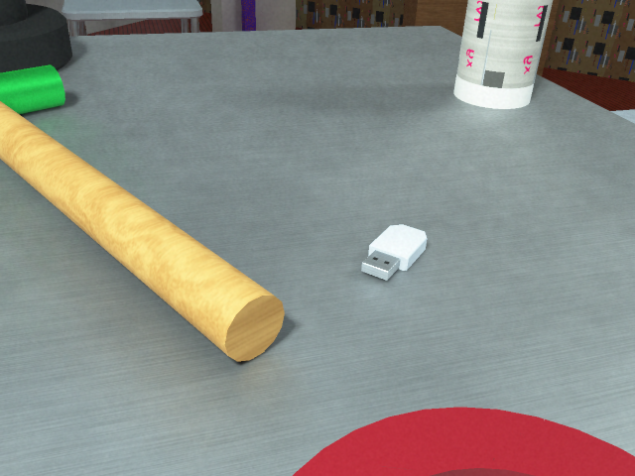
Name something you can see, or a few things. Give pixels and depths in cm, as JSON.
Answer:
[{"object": "USB stick", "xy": [394, 251], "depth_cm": 25.5}]

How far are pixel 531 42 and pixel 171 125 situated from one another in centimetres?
24.9

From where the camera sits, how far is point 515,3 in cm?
40.0

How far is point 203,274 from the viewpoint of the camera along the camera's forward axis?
20.5cm

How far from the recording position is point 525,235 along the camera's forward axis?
28.5 cm

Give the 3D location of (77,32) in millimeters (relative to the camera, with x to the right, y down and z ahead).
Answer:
(-760, -653, 1928)

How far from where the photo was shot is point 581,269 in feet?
0.859

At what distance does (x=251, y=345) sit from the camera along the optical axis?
0.202 m

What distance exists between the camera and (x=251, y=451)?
0.571 ft

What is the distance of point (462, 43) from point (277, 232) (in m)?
0.246

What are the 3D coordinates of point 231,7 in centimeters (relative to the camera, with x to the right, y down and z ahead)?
(-44.4, -119.4, 314.8)

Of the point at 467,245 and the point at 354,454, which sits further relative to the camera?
the point at 467,245

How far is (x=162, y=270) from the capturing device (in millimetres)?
215

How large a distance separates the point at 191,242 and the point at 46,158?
0.106 m

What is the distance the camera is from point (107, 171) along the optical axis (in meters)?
0.327

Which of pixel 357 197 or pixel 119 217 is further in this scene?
pixel 357 197

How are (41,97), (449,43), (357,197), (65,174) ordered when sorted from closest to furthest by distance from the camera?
(65,174) < (357,197) < (41,97) < (449,43)

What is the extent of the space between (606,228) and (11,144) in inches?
11.56
